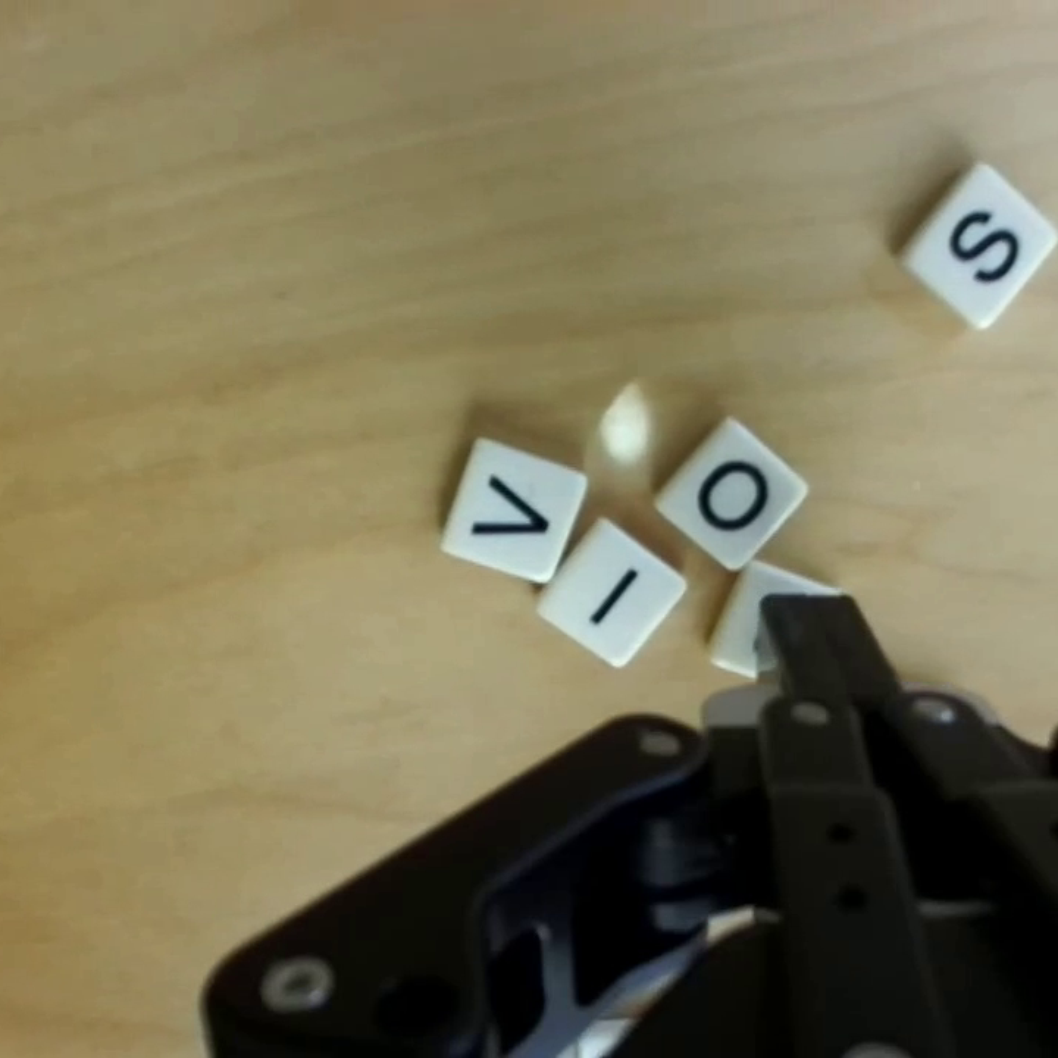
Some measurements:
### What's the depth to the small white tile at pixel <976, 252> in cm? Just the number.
16.6

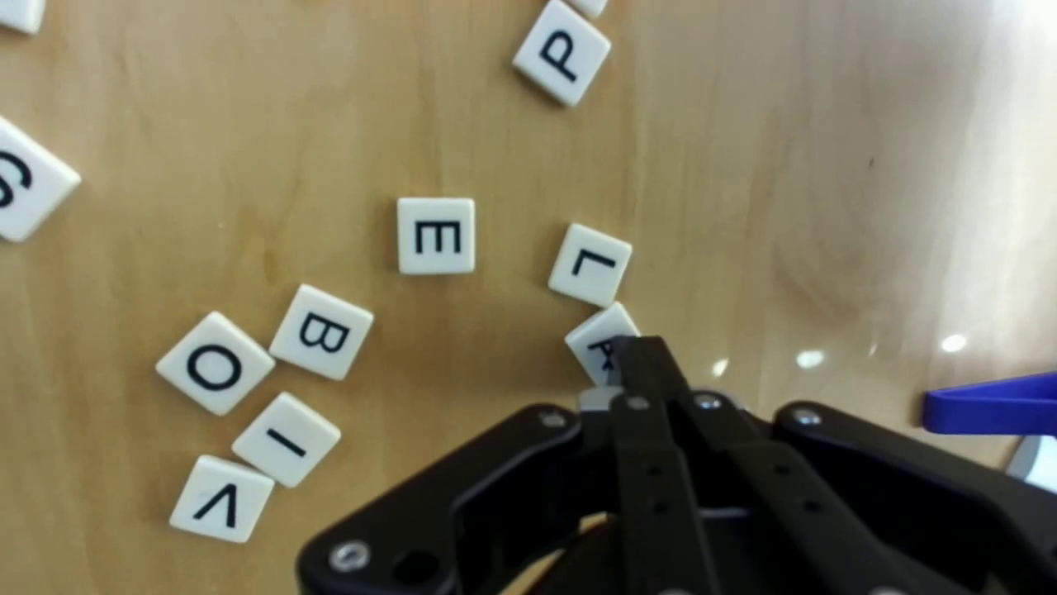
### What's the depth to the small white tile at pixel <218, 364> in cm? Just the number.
14.0

